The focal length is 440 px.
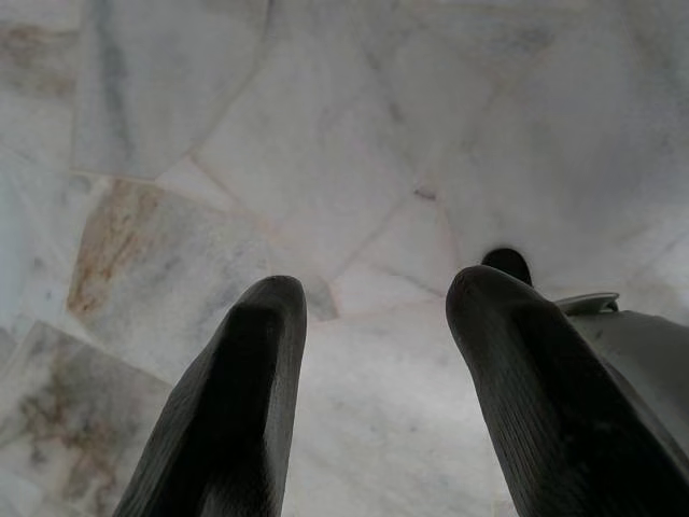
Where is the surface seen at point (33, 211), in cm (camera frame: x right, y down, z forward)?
(-61.6, -9.0, 85.3)

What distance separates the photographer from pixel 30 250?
0.86 meters

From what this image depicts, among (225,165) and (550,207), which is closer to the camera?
(550,207)

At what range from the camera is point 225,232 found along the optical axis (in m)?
0.75

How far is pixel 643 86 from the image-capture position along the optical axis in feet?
1.99

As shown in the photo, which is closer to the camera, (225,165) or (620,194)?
(620,194)

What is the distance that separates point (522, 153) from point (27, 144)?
913 mm

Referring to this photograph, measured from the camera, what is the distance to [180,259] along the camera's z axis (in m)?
0.77

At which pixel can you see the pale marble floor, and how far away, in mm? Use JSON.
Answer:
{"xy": [356, 139], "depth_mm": 686}

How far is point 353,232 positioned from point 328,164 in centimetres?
11.5

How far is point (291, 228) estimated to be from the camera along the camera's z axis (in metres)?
0.72

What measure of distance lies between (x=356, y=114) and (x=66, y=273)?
633 mm

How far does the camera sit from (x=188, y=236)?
76.6 cm

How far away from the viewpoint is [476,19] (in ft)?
2.10

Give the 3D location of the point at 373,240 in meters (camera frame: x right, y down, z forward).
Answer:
(0.039, -0.027, 0.692)

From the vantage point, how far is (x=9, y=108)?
865mm

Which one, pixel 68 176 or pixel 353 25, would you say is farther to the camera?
pixel 68 176

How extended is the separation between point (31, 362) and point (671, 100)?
1.20 m
